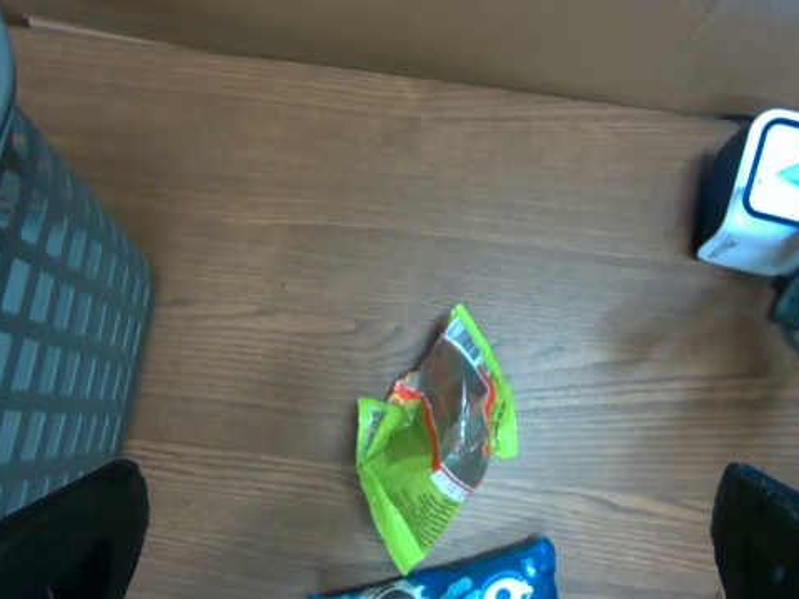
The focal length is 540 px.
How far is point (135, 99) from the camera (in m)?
0.526
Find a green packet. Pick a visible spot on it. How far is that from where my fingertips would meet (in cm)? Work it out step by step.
Where the fingertips would meet: pixel (419, 492), depth: about 9.5 cm
Green packet: pixel (433, 433), depth: about 40.4 cm
Ahead = object depth - fingertip depth = 40.4 - 9.5 = 30.9 cm
Right of the fingertips: about 0.8 cm
Down from the fingertips: about 6.5 cm
Distance = sqrt(ahead^2 + right^2 + down^2) = sqrt(30.9^2 + 0.8^2 + 6.5^2) = 31.6 cm
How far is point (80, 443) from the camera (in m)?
0.365
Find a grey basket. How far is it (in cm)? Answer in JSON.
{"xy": [19, 275], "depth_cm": 27.4}
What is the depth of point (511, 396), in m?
0.471
